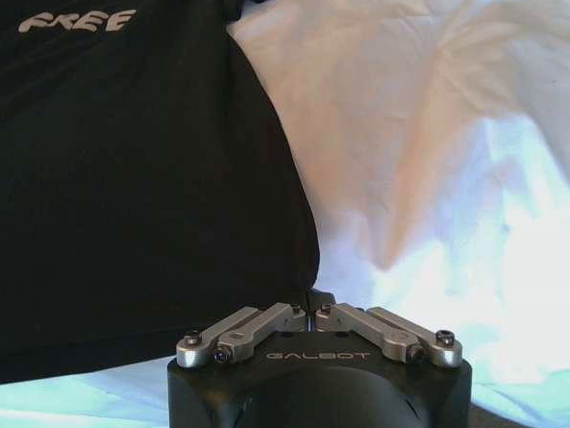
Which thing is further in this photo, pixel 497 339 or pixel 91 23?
pixel 91 23

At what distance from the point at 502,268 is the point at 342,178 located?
12.9 cm

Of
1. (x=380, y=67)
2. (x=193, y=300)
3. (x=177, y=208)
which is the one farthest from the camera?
(x=380, y=67)

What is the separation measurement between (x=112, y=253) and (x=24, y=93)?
23.3cm

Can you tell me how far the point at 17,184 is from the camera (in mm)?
300

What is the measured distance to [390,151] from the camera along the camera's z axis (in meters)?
0.29

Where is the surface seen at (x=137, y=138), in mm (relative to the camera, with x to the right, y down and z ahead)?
(-125, -65, 320)

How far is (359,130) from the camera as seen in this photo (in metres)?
0.31

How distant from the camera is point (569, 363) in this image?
0.909ft

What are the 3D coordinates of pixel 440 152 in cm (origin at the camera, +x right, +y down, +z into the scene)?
(11.7, -4.6, 28.0)

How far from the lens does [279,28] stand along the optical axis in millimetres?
421

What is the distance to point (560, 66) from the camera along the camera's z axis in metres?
0.31

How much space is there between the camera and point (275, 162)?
0.30 meters

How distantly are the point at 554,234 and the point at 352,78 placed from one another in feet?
0.68

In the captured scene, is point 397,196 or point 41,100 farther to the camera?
point 41,100

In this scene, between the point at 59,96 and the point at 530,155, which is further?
the point at 59,96

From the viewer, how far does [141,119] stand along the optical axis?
1.095 ft

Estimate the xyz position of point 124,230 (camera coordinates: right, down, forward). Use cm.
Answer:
(-11.8, 1.2, 27.7)

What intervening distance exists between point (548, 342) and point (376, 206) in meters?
0.16

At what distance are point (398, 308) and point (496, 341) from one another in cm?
8.0

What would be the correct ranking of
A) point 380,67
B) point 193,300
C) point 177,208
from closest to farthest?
point 193,300
point 177,208
point 380,67

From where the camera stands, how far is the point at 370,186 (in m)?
0.28

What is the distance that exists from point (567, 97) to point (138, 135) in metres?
0.35
